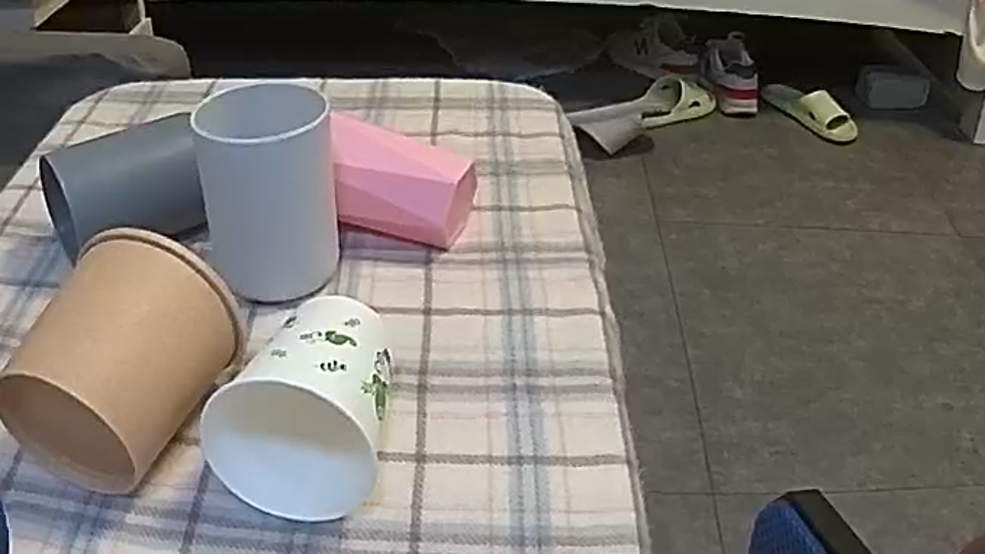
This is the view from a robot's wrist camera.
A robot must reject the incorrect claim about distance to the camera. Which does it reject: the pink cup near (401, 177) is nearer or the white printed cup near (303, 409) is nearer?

the pink cup is nearer

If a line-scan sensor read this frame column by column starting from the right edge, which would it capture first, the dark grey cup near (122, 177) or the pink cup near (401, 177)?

the pink cup

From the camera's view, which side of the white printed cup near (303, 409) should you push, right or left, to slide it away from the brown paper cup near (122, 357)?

left

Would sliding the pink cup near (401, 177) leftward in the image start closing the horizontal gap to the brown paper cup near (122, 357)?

yes

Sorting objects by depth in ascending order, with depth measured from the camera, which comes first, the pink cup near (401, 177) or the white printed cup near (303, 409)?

the white printed cup

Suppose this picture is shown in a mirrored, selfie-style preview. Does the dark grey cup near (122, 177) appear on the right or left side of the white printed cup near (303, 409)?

right

